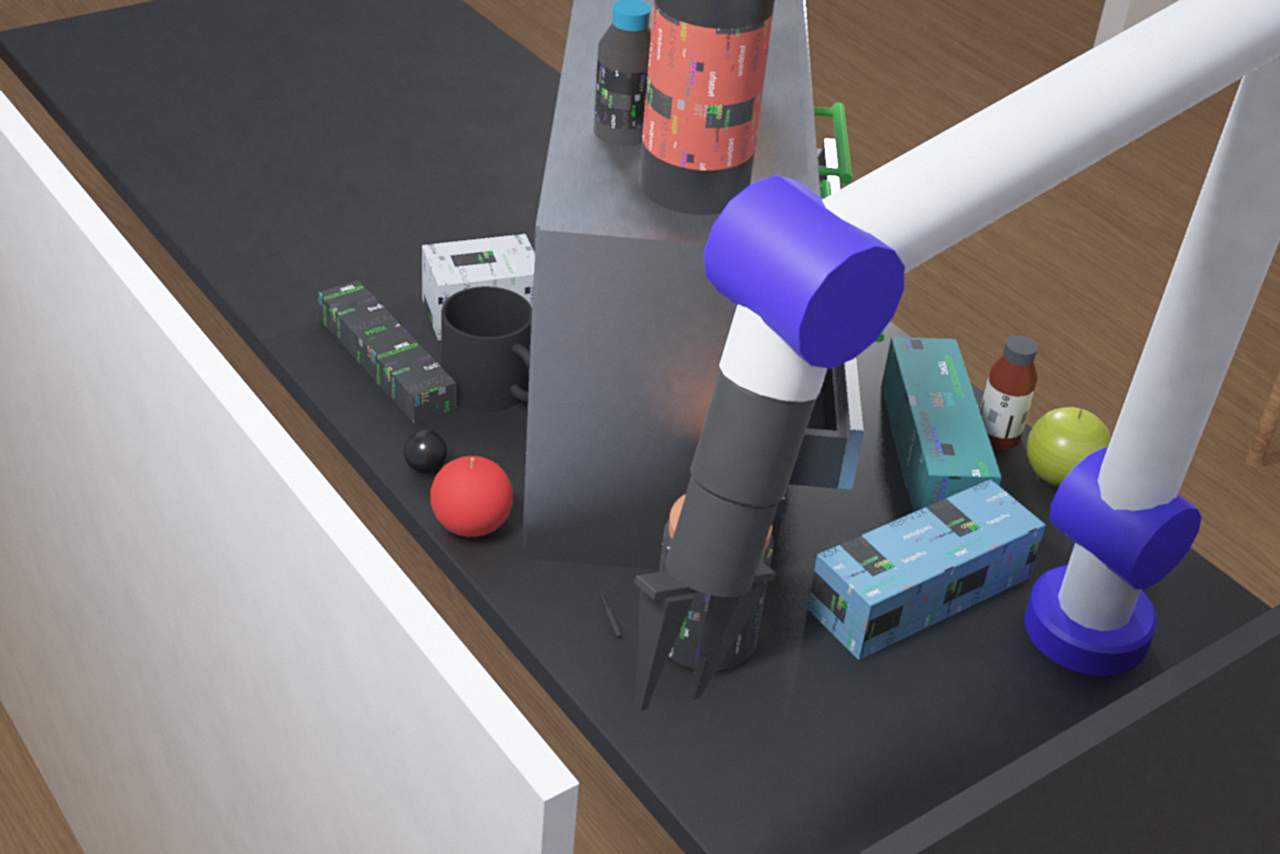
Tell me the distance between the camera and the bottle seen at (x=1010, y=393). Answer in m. It's about 1.61 m away.
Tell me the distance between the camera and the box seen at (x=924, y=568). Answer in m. It's about 1.41 m away.
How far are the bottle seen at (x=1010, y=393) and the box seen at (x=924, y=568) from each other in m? 0.27 m or so.
